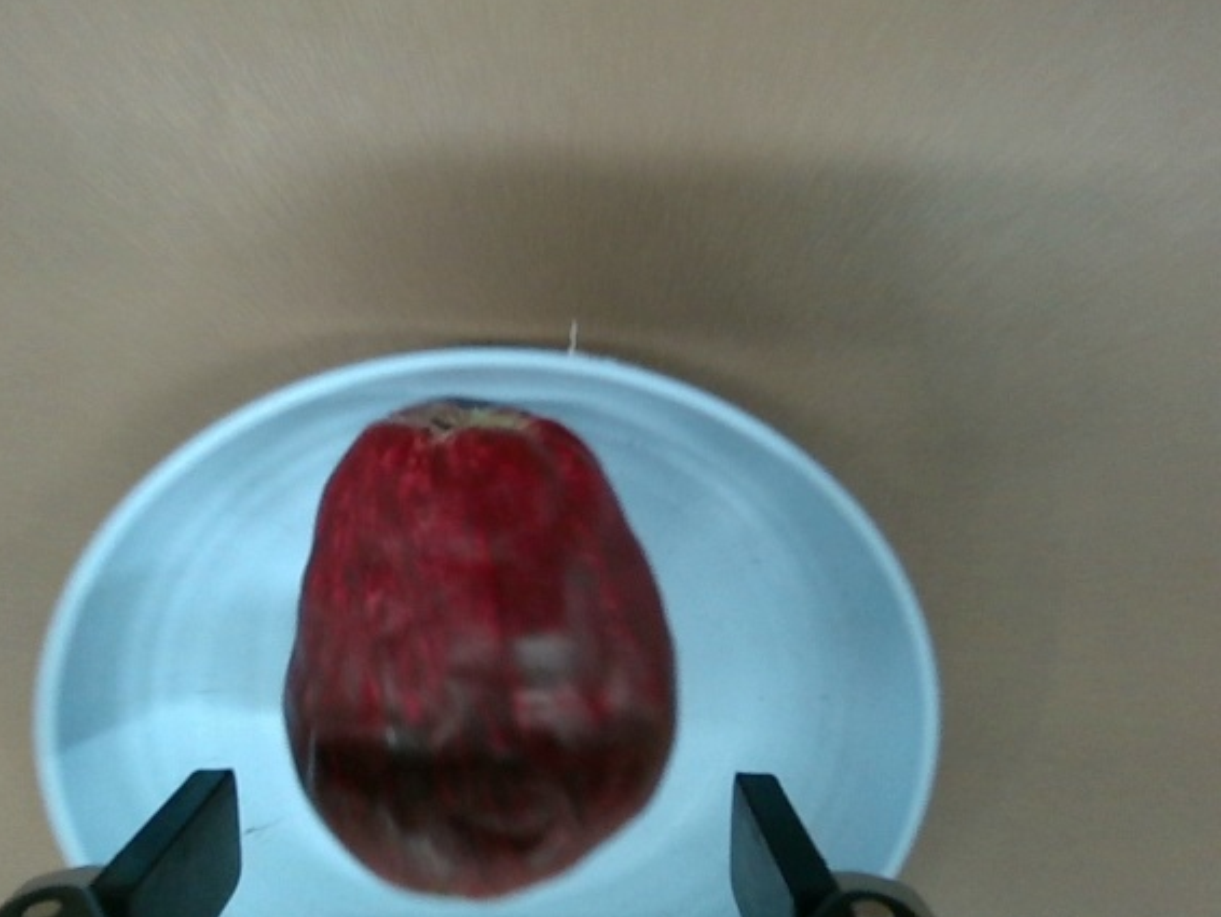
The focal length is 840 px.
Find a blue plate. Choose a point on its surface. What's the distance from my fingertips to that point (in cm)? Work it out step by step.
Where the fingertips would meet: at (484, 821), depth ≈ 16.4 cm
Blue plate: at (801, 637), depth ≈ 19.5 cm
Ahead = object depth - fingertip depth = 19.5 - 16.4 = 3.1 cm
Right of the fingertips ≈ 7.2 cm
Down from the fingertips ≈ -3.1 cm
Distance = sqrt(ahead^2 + right^2 + down^2) = sqrt(3.1^2 + 7.2^2 + (-3.1)^2) = 8.4 cm
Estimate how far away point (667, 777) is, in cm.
21.3
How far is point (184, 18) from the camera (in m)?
0.155
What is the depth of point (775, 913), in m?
0.121
